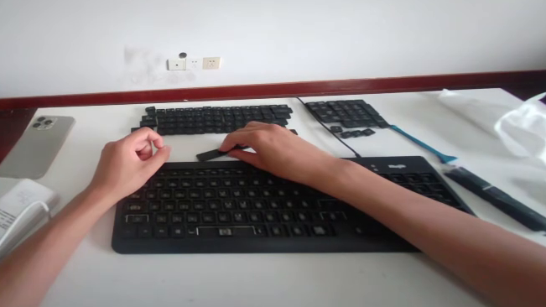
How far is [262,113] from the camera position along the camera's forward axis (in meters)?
0.487

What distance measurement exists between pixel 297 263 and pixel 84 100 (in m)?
1.450

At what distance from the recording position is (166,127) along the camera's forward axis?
0.419 meters

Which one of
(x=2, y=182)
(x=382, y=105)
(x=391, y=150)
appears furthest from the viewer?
(x=382, y=105)

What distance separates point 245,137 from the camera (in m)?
0.358

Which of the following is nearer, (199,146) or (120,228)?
(120,228)

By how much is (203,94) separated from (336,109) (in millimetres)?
1101

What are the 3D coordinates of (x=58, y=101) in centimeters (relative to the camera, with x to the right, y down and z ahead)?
(-121.9, -37.5, 119.0)

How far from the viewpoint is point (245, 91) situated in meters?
1.534

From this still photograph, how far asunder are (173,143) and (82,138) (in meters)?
0.161

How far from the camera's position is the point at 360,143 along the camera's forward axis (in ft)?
1.600

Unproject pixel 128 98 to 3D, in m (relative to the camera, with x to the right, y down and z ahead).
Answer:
(-0.735, -0.374, 1.206)

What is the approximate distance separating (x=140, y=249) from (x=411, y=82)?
5.867 feet

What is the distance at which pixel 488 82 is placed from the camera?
1.842 m

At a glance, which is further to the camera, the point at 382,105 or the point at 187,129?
the point at 382,105

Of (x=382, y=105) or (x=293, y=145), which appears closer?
(x=293, y=145)

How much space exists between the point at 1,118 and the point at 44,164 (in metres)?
1.532

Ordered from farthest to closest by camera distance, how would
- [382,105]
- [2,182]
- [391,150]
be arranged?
[382,105], [391,150], [2,182]

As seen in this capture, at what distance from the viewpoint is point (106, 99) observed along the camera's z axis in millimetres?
1182

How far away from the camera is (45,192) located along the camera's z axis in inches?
11.12

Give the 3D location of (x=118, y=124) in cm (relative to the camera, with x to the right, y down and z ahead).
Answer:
(-25.9, -5.8, 40.0)

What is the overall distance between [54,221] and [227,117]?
1.081ft

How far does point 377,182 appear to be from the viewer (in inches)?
13.62
